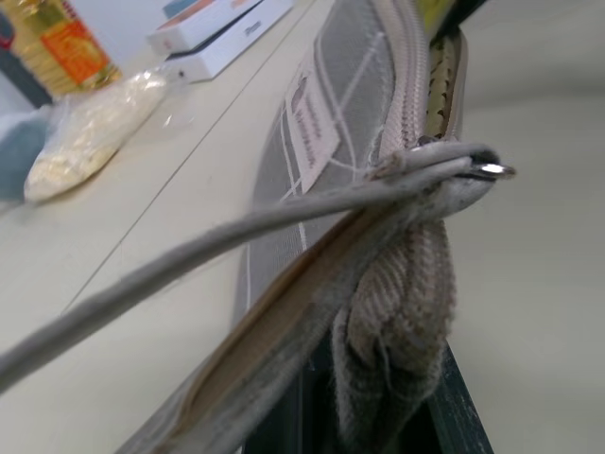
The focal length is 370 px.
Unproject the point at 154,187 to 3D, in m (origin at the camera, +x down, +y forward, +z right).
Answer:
(-0.032, 0.281, -0.112)

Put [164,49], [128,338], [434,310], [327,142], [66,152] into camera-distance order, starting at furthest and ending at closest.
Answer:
[164,49]
[66,152]
[128,338]
[327,142]
[434,310]

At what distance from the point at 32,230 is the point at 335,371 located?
1.144ft

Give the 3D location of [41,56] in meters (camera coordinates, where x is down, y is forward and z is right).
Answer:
(-0.216, 0.459, -0.326)

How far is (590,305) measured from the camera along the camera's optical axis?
102 mm

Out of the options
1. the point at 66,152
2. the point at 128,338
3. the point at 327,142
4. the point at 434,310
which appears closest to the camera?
the point at 434,310

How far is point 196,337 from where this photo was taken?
16.0cm

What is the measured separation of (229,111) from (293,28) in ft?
0.541

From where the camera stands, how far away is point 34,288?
0.815 ft

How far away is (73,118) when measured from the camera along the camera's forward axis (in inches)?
13.48

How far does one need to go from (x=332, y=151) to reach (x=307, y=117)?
0.091 feet

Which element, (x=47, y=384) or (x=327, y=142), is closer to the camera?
(x=327, y=142)

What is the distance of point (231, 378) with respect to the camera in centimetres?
6.4

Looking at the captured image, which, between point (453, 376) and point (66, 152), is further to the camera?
point (66, 152)

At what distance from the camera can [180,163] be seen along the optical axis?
0.293m

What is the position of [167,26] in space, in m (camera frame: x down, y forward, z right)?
(-0.229, 0.418, -0.153)

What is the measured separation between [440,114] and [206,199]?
0.186 m

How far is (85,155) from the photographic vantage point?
328 mm

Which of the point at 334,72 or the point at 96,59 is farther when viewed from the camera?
the point at 96,59

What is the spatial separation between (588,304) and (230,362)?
0.099 meters

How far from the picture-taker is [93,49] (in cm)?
49.1

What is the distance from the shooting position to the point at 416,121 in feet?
0.230

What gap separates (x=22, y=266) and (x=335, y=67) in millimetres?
284
